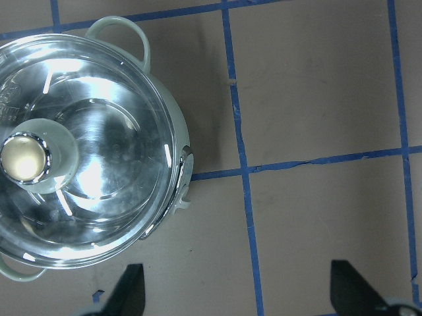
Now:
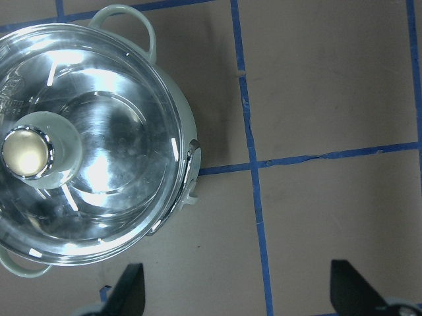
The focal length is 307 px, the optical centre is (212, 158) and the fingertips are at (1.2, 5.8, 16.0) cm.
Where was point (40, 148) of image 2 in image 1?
[38, 153]
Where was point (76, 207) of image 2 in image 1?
[70, 211]
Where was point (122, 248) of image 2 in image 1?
[115, 252]
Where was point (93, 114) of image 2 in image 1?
[88, 121]
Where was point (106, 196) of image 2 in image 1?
[100, 201]
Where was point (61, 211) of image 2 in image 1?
[56, 216]
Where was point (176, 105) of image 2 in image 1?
[169, 112]
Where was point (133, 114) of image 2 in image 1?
[127, 121]
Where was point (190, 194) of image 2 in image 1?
[182, 199]
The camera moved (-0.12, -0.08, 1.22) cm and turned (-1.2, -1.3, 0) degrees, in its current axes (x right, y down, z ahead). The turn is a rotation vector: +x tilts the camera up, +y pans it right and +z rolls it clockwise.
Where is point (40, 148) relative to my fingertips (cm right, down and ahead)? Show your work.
Match in image 1: (38, 153)
Lens distortion: small
Without the rotation = (38, 153) rotated by (1.2, 1.3, 0) degrees = (47, 147)
Disparity in x = 47 - 40 = 7 px, too small to triangulate
Depth by eye ≈ 24.5 cm
Right of the camera = (x - centre x) · depth / focal length = (40 - 212) · 24.5 / 307 = -13.7 cm
Down from the camera = (y - centre y) · depth / focal length = (148 - 158) · 24.5 / 307 = -0.8 cm
From the fingertips = (right, down, depth) - fingertips = (-13.7, -0.8, 24.5) - (1.2, 5.8, 16.0) = (-14.9, -6.6, 8.5) cm
Between the fingers? no
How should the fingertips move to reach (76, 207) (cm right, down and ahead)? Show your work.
Match in image 1: (70, 211)
Lens distortion: small
Without the rotation = (70, 211) rotated by (1.2, 1.3, 0) degrees = (79, 204)
Disparity in x = 79 - 76 = 3 px, too small to triangulate
Depth by eye ≈ 33.6 cm
Right of the camera = (x - centre x) · depth / focal length = (76 - 212) · 33.6 / 307 = -14.9 cm
Down from the camera = (y - centre y) · depth / focal length = (207 - 158) · 33.6 / 307 = 5.4 cm
From the fingertips = (right, down, depth) - fingertips = (-14.9, 5.4, 33.6) - (1.2, 5.8, 16.0) = (-16.1, -0.4, 17.6) cm
Between the fingers? no
